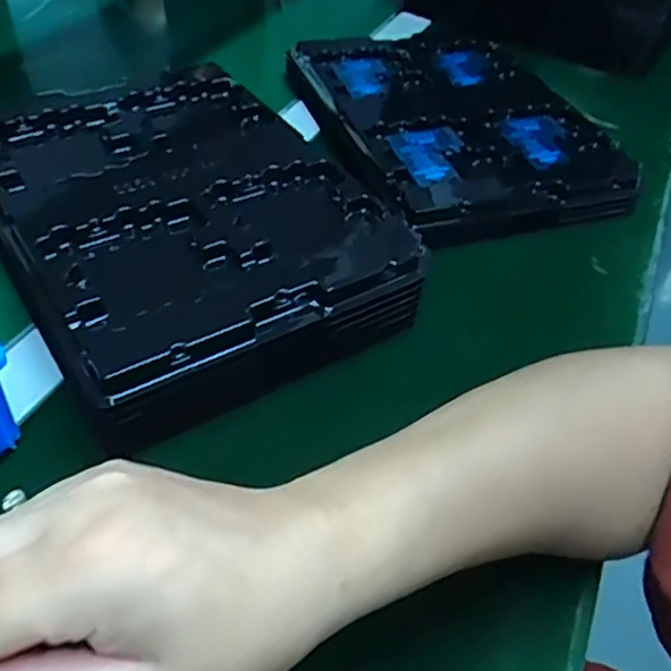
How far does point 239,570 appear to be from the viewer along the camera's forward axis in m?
0.181

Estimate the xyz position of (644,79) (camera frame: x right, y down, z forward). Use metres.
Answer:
(0.345, -0.286, 0.751)

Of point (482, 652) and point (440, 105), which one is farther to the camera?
point (440, 105)

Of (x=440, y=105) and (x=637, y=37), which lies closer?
(x=440, y=105)

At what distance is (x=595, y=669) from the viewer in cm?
53.9

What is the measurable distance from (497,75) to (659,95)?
189 millimetres

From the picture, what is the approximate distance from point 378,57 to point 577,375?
0.474 m

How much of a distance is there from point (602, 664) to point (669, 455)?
0.350 metres

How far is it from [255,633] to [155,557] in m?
0.035

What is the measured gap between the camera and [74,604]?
16.3 cm

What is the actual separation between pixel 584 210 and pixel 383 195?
0.548 ft

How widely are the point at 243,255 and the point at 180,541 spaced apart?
0.234 meters

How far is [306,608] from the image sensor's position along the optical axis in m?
0.190

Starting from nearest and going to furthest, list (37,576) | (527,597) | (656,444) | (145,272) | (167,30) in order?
(37,576)
(656,444)
(527,597)
(145,272)
(167,30)

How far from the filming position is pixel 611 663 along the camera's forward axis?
0.531m

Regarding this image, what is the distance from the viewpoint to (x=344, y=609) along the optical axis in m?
0.197

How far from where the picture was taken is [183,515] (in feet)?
0.605

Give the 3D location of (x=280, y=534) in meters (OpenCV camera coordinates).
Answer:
(-0.016, 0.059, 0.198)

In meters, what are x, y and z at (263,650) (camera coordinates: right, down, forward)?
(-0.019, 0.084, 0.179)

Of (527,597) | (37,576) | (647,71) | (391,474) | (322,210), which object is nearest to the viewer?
(37,576)

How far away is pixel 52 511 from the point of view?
177mm

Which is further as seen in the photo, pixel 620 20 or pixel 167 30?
pixel 167 30

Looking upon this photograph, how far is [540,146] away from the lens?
555mm
